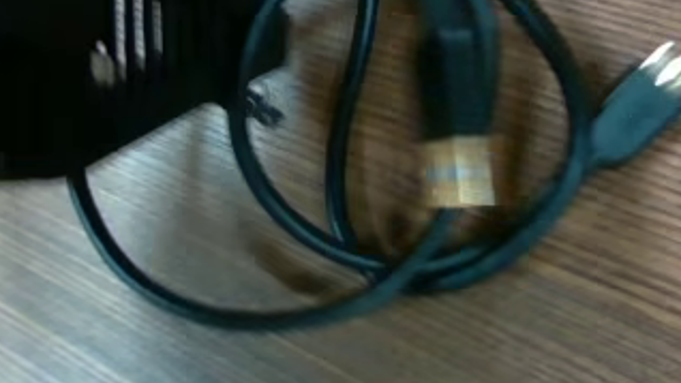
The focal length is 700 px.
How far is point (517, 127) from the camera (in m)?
0.176
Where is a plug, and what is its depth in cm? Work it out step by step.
Position in the image: (652, 95)
Opposite edges: (617, 87), (661, 131)
Apparent size = √((661 − 617)² + (131 − 87)²) = 62 px
True size ≈ 1.4 cm
Depth = focal length × true size / apparent size = 700 × 1.4 / 62 = 15.8 cm
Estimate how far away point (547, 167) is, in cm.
17.2
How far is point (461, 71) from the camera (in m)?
0.168
